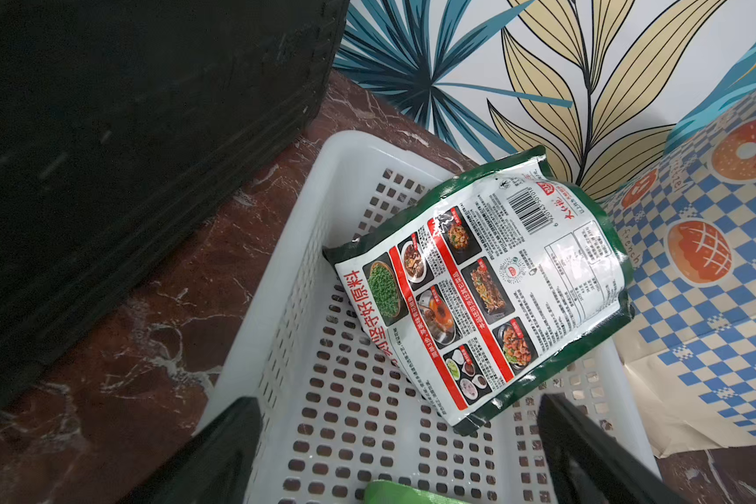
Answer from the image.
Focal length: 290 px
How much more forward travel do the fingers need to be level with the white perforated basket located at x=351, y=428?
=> 7.0 centimeters.
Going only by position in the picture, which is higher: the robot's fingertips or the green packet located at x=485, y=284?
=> The green packet located at x=485, y=284.
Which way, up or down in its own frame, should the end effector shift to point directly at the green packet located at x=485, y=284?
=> Down.
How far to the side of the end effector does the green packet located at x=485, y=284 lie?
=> Right by 6.8 centimeters.
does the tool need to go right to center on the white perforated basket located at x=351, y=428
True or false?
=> False.
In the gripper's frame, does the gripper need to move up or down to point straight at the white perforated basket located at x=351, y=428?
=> Down.
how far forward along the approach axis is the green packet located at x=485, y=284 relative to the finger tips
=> 12.8 centimeters.
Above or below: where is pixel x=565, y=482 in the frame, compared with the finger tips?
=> Below.
